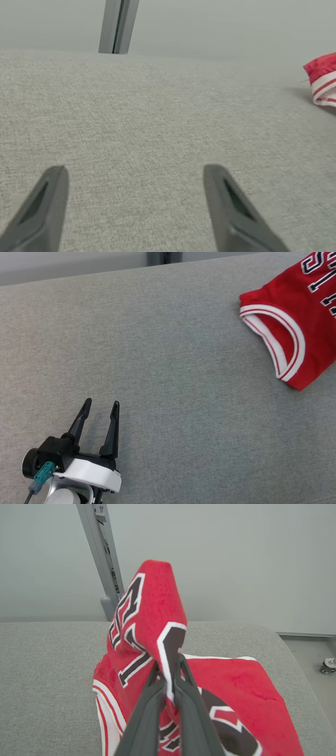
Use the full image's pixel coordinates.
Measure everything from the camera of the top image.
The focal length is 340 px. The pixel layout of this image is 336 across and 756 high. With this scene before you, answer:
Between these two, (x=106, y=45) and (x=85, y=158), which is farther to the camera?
(x=106, y=45)

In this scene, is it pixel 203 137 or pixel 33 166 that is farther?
pixel 203 137

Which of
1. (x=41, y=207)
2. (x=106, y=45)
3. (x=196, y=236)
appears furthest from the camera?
(x=106, y=45)

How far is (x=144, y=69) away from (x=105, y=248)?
0.218m

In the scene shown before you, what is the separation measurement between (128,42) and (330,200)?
1.705ft

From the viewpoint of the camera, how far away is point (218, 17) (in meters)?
0.709

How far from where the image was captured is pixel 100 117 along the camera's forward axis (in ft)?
0.783

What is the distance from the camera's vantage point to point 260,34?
775 millimetres

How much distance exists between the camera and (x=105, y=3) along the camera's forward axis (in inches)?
23.40

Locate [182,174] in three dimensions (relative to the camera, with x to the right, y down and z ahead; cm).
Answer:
(0.8, 3.0, 20.9)

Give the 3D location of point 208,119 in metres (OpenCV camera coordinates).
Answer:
(0.031, -0.005, 0.275)

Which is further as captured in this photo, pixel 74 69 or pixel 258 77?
pixel 258 77

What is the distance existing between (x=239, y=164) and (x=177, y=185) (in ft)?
0.179

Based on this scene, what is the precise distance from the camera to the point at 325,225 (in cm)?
20.8

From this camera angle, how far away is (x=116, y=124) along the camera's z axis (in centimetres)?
23.6

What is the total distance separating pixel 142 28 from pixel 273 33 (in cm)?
31.1

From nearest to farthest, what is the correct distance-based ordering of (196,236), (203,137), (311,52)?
(196,236)
(203,137)
(311,52)

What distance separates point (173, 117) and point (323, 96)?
18.0 cm

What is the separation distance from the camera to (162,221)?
6.90 inches

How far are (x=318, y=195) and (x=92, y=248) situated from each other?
152mm

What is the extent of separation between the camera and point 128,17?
0.636 m

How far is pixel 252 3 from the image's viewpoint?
0.718m

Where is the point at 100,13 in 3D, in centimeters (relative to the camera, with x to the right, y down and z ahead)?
(-12.0, -19.9, 60.2)
